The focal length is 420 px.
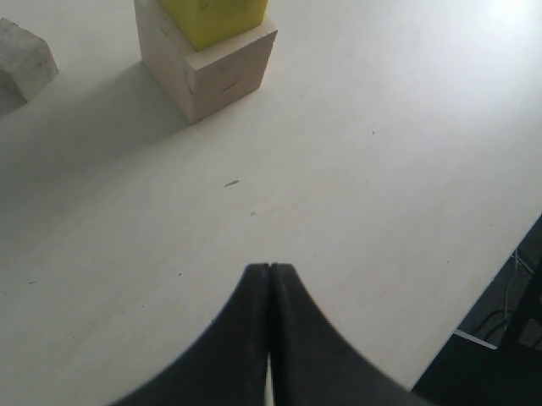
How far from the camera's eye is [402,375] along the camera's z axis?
0.332 meters

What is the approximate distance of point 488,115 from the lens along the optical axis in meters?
0.444

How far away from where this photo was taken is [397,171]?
0.398m

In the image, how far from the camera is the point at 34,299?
0.978 ft

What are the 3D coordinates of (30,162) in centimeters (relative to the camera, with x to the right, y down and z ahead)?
(-18.8, -1.7, 33.2)

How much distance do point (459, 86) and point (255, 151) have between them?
241 millimetres

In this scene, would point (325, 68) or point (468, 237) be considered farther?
point (325, 68)

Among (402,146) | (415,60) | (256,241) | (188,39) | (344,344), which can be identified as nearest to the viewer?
(344,344)

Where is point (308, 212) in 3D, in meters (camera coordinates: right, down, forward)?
(0.034, 0.025, 0.364)

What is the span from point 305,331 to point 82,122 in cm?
32.7

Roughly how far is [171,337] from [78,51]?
26.0 centimetres

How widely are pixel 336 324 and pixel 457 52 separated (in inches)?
12.99

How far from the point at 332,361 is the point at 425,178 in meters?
0.359

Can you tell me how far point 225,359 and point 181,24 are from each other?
0.275m

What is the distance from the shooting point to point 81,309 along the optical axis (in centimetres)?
30.2

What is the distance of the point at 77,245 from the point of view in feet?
1.038

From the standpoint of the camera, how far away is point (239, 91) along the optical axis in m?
0.376

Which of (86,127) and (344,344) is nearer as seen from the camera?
(344,344)

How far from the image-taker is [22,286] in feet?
0.983

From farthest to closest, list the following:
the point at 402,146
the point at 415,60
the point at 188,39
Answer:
the point at 415,60 → the point at 402,146 → the point at 188,39

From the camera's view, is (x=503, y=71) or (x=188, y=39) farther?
(x=503, y=71)

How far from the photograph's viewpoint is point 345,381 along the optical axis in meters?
0.064

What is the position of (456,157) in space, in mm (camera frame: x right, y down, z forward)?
(185, -26, 416)
